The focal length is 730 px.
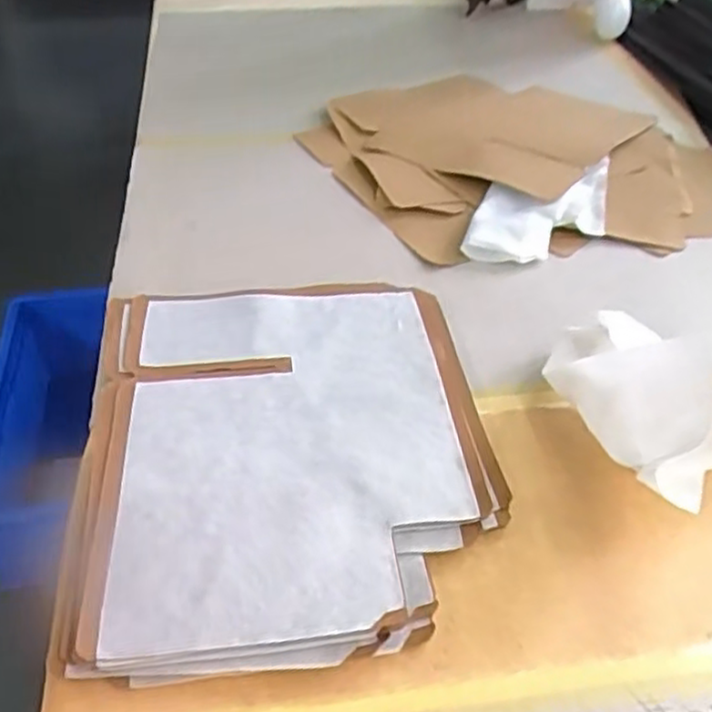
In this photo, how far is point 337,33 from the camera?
884 mm

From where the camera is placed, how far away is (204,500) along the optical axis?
0.371m

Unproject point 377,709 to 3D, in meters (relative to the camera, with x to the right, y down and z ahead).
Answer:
(0.009, 0.148, 0.307)

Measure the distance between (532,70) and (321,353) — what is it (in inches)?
21.88

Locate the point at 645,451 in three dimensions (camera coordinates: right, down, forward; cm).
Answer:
(15.3, 5.0, 38.5)

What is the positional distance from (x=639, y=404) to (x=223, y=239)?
0.358m

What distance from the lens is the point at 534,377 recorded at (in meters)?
0.450

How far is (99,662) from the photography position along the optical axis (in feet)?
0.996

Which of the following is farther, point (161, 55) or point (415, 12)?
point (415, 12)

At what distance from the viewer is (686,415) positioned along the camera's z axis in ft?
1.214

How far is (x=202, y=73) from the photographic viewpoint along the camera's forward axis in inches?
33.58

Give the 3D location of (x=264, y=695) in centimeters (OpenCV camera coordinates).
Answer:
(-3.9, 14.3, 30.8)

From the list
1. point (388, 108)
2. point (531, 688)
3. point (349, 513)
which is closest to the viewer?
point (531, 688)

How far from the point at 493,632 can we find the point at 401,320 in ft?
0.666

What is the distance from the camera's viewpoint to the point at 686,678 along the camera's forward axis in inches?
12.65

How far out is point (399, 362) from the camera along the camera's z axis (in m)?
0.444

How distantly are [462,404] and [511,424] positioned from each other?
0.100 ft

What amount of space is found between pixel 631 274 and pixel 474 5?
0.533 meters

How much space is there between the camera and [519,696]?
0.312 m

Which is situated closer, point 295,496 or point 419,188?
point 295,496

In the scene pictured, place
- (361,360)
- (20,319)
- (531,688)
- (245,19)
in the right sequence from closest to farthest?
(531,688) → (361,360) → (245,19) → (20,319)

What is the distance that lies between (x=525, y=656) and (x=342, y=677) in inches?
3.26

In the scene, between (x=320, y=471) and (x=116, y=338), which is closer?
(x=320, y=471)
